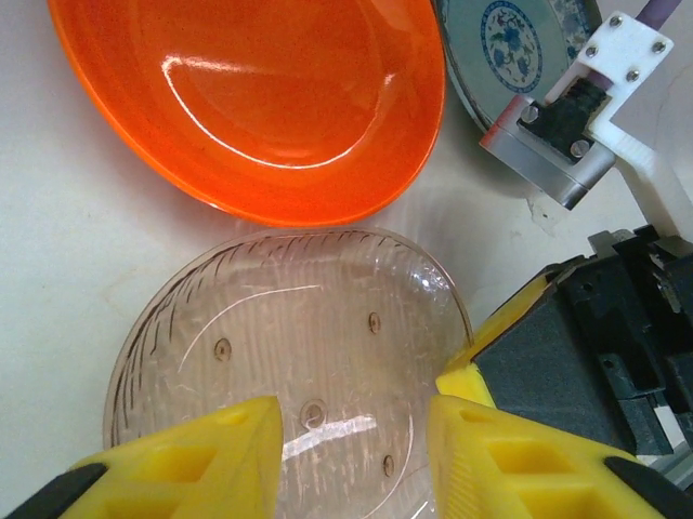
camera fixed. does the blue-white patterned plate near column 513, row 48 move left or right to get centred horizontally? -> left
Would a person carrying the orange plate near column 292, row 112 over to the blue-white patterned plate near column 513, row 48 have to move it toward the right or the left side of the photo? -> right
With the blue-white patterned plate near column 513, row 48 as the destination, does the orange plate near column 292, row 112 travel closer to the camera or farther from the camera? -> farther
